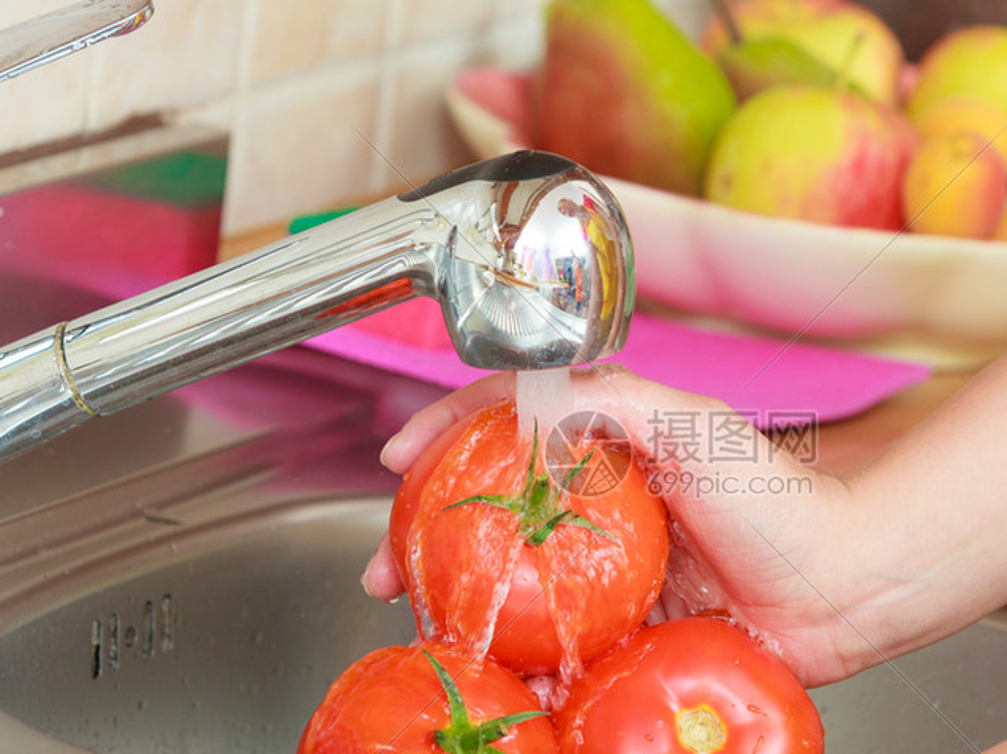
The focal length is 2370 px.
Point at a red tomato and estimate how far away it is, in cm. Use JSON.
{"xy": [525, 549], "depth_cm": 65.1}
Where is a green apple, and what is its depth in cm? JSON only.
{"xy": [813, 158], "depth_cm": 90.1}
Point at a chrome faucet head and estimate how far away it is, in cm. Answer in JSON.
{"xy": [531, 263], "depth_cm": 59.8}
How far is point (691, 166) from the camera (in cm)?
94.1
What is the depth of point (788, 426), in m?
0.84
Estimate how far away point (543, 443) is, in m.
0.66
